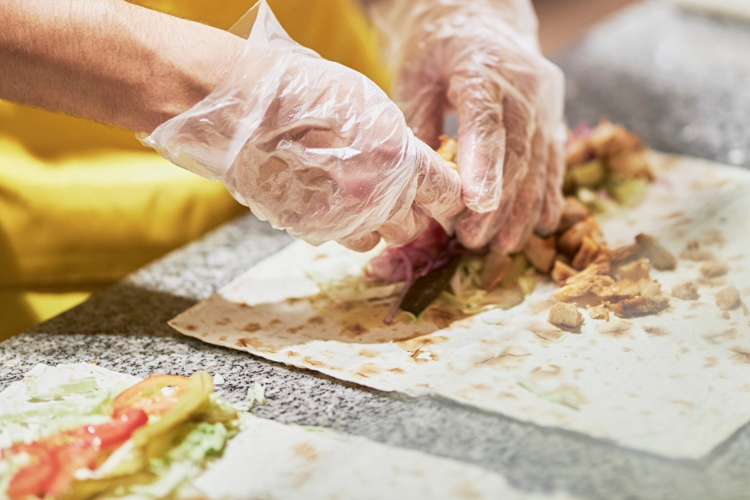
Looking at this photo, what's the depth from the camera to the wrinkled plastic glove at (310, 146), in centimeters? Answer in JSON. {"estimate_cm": 73.9}
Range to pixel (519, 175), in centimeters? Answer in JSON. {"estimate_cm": 82.3}
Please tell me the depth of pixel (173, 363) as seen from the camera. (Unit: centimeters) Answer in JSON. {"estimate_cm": 76.6}
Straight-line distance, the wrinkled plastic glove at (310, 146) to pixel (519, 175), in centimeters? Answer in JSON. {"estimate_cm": 15.2}
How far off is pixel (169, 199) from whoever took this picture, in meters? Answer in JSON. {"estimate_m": 0.943}
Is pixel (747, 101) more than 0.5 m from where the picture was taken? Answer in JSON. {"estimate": true}
